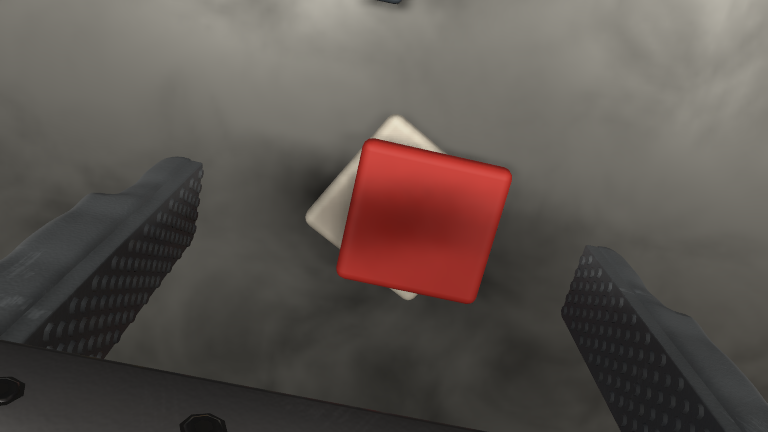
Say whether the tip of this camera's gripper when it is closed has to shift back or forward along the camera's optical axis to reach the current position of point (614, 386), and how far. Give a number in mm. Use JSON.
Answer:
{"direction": "back", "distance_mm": 37}

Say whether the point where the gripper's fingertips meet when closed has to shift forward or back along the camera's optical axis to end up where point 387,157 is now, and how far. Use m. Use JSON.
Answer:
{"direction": "forward", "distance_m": 0.059}

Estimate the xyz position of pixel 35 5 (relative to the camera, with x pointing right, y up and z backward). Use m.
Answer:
(-0.134, 0.081, -0.246)

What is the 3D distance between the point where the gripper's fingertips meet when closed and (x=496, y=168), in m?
0.079

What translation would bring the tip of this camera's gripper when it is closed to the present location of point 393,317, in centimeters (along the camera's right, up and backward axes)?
(0.3, -3.9, -10.4)

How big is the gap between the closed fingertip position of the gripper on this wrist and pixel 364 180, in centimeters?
6.6

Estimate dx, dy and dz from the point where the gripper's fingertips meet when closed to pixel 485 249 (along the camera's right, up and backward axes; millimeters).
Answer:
(39, -6, -71)

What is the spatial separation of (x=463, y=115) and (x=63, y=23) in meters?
0.161

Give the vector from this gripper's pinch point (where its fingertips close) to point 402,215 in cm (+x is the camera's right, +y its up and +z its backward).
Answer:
(0.6, 0.8, -6.6)

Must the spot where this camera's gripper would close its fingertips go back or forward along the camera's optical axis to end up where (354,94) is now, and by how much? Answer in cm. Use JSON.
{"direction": "forward", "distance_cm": 7.1}

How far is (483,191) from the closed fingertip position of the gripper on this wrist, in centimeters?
7.5

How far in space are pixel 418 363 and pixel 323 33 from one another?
0.503 ft

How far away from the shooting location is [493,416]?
30.7 centimetres

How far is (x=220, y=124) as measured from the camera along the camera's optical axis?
0.261 m

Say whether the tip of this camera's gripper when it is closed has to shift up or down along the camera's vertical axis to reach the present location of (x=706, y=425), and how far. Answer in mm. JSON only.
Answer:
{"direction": "down", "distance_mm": 30}

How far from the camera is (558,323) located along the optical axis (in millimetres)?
290

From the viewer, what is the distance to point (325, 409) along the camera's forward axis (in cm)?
7.3

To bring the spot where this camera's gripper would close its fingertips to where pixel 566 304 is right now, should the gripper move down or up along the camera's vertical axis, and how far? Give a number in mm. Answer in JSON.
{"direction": "down", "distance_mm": 19}

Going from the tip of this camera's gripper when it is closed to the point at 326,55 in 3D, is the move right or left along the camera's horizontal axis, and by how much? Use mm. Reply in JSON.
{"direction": "left", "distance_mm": 24}

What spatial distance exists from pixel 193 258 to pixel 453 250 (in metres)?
0.115
